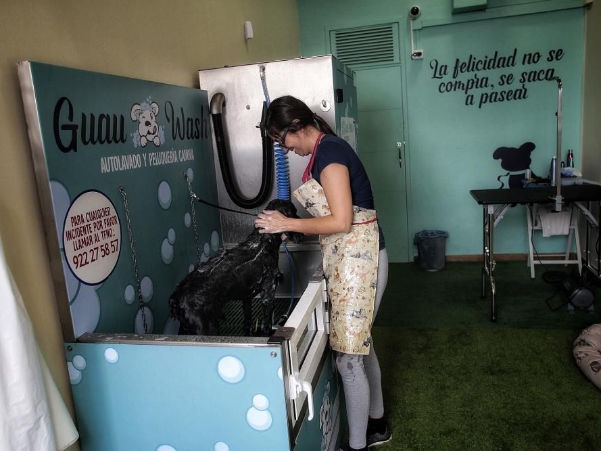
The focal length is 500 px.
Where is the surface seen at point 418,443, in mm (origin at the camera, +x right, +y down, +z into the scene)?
(502, 926, 2145)

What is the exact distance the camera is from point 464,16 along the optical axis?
164 inches

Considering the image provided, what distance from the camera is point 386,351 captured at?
9.77ft

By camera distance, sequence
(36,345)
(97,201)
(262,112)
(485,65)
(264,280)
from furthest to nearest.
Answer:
(485,65), (262,112), (264,280), (97,201), (36,345)

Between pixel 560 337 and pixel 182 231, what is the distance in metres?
2.35

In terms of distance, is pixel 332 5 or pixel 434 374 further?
pixel 332 5

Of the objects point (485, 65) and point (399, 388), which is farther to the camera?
point (485, 65)

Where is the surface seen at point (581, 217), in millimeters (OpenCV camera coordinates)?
(2307, -67, 4169)

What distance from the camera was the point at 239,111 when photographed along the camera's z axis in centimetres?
211

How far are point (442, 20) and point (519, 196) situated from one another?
172cm

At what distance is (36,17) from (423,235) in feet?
12.1

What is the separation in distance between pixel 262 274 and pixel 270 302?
0.10 m

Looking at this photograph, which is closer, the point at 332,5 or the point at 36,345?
the point at 36,345

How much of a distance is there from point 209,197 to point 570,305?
2.60 meters

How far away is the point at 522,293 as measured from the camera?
3.75 meters

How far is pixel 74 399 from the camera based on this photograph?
4.39 ft

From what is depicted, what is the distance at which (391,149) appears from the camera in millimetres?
4488

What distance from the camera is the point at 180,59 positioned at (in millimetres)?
2076

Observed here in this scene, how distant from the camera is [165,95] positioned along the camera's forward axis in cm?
176

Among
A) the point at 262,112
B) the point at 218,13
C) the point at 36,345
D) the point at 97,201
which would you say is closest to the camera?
the point at 36,345

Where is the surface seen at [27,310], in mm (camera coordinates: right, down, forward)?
(-664, 205, 1220)

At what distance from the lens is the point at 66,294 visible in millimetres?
1265

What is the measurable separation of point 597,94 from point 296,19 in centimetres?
249
